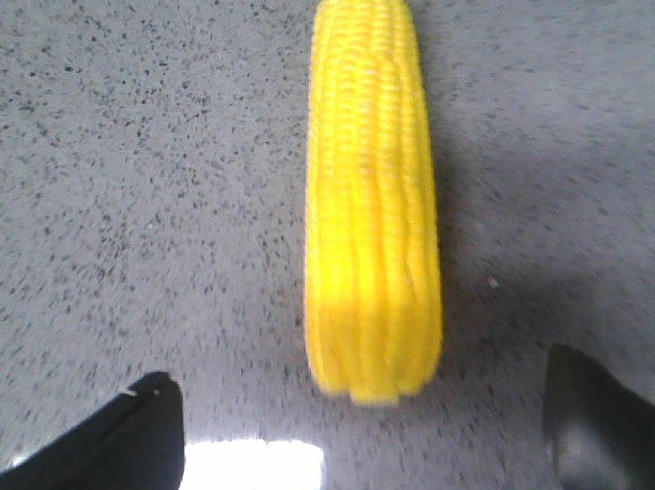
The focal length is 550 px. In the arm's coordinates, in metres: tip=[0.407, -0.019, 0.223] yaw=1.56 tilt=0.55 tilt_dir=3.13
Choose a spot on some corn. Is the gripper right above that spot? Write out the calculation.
Corn: pixel (374, 323)
Spot straight below the gripper: (370, 392)
Gap right in the image: about 0.002 m
Gap up in the image: about 0.023 m
Image right, in the arm's axes = (cos(yaw), sin(yaw)) = (cos(1.56), sin(1.56)) = (0.011, 1.000)
Image up, in the arm's axes = (-sin(yaw), cos(yaw)) = (-1.000, 0.011)
Move = gap right * image right + gap up * image up = 0.002 * (0.011, 1.000) + 0.023 * (-1.000, 0.011) = (-0.023, 0.002) m
Goal = tip + move = (0.407, -0.019) + (-0.023, 0.002) = (0.384, -0.017) m
Distance to move = sqrt((-0.023)^2 + 0.002^2) = 0.023 m
Lined up (within 0.02 m)? 0.023 >= 0.02, so no
